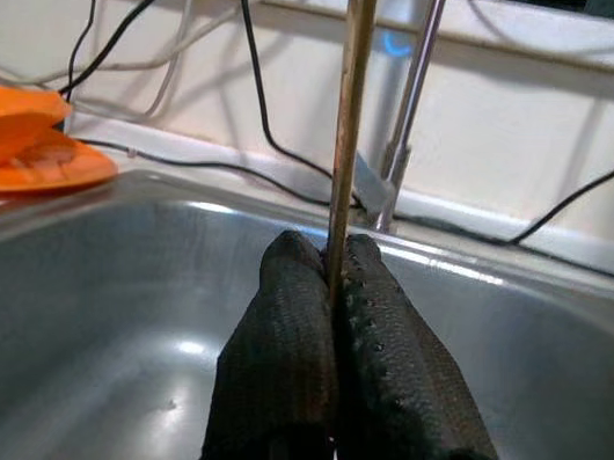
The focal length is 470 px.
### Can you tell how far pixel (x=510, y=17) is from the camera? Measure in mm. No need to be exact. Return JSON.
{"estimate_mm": 430}

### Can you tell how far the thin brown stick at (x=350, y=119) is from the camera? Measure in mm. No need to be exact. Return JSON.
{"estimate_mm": 67}

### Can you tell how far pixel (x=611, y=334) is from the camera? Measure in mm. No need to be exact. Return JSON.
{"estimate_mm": 376}

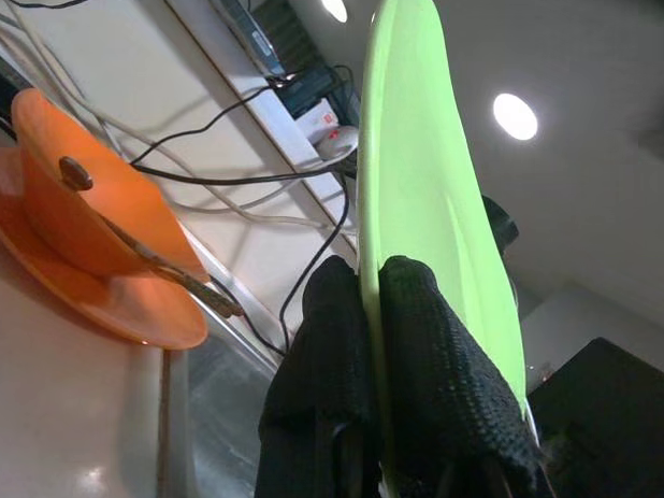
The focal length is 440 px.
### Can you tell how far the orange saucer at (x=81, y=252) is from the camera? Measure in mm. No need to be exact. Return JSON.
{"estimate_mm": 302}

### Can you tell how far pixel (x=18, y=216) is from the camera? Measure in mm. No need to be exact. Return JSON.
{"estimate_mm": 287}

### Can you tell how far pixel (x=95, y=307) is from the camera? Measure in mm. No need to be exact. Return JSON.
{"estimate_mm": 300}

